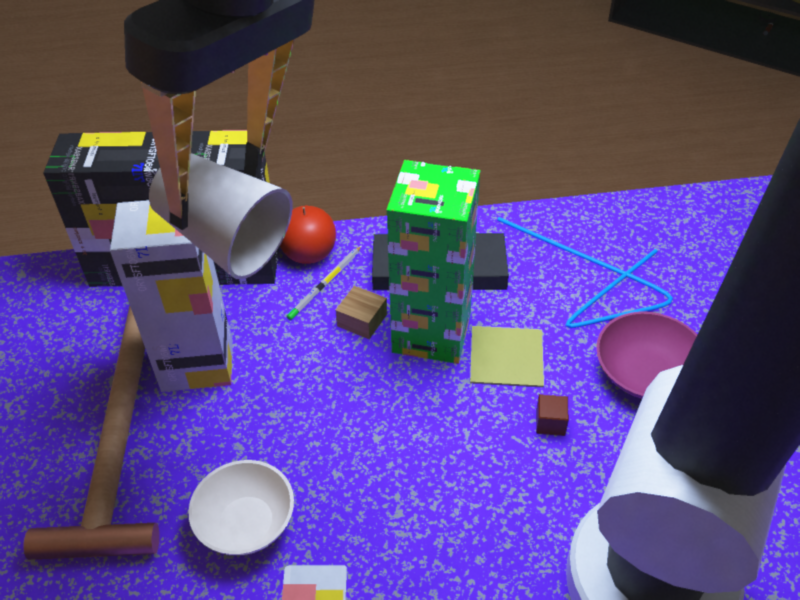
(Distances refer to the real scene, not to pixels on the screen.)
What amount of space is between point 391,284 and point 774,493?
39.4cm

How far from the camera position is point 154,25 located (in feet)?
1.701

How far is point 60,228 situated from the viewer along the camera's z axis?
2.073m

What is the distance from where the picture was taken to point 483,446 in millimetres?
849

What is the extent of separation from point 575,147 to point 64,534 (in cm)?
175.9

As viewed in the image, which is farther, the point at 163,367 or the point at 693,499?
the point at 163,367

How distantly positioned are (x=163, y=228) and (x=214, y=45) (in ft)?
0.885

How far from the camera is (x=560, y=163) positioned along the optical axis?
86.84 inches

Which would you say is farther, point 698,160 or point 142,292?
point 698,160

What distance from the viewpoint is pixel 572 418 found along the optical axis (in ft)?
2.852

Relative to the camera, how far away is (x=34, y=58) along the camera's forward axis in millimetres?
2561

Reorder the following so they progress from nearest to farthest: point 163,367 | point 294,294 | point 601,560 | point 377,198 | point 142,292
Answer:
point 601,560 < point 142,292 < point 163,367 < point 294,294 < point 377,198

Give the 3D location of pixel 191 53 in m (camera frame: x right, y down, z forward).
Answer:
(-0.122, -0.144, 0.515)

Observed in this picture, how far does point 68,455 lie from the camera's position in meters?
0.849

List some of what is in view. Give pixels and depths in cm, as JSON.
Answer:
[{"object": "cup", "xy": [225, 213], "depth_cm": 63.3}, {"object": "hammer", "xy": [105, 477], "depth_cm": 80.4}]

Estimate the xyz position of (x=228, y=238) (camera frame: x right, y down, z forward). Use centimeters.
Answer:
(-12.3, -4.4, 63.1)

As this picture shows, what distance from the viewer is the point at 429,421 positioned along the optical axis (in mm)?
869

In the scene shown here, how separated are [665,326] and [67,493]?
0.614 m
